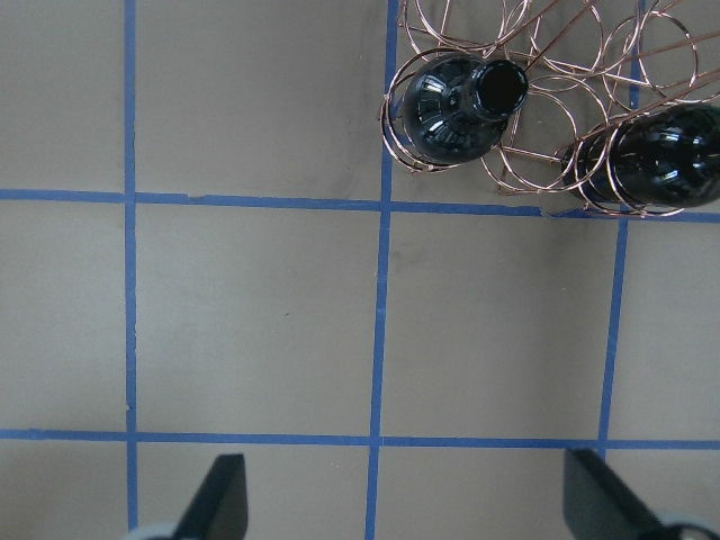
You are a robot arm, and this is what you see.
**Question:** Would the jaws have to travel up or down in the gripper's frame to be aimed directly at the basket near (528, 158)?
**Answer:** You'd move up.

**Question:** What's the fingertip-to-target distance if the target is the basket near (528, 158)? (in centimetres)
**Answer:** The gap is 41.1 centimetres.

